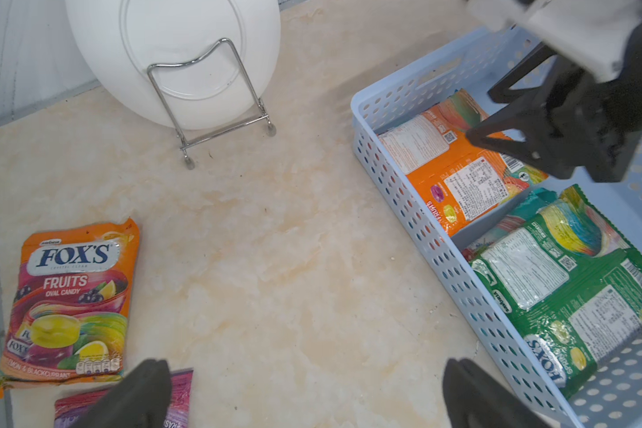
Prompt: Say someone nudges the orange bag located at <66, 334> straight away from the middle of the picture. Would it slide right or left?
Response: Left

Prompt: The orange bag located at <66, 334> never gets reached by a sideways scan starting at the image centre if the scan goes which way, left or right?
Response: Right

